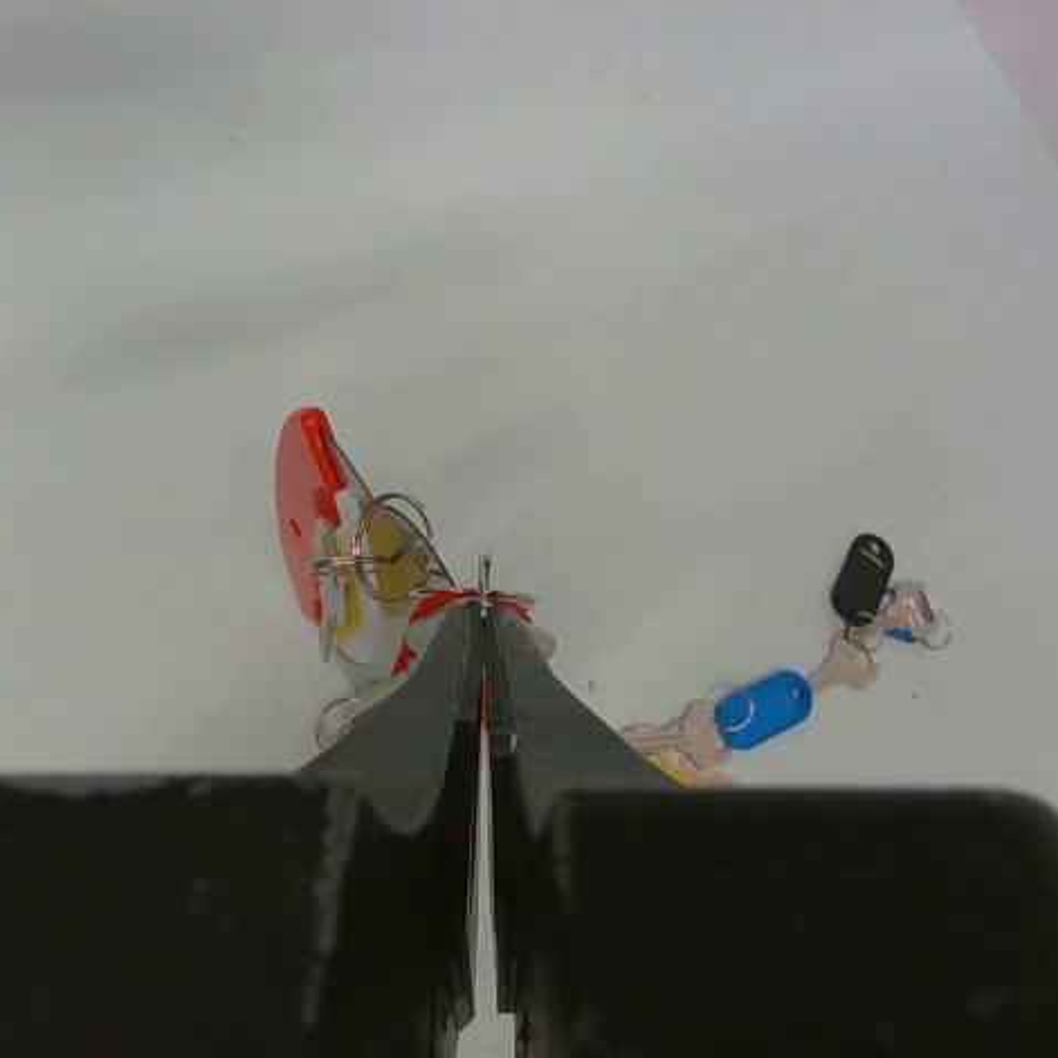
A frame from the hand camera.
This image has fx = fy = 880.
**A hand reaching in from which edge of the photo is less likely to knock the black-tagged key at [868, 569], right or left?**
Left

**What sign is the black-tagged key at [868, 569]'s horizontal offset from centre if rightward counts as positive, negative or positive?**
Positive

